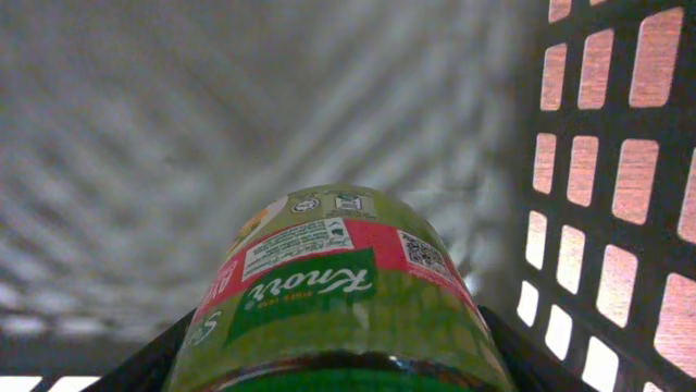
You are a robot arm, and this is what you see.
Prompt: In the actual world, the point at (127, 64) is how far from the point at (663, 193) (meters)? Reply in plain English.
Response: That's roughly 0.222 m.

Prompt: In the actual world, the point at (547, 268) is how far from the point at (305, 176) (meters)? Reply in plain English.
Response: That's roughly 0.121 m.

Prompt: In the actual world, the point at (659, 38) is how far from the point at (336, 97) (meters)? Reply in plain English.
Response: That's roughly 0.120 m.

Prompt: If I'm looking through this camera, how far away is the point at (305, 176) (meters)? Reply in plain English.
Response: Roughly 0.184 m.

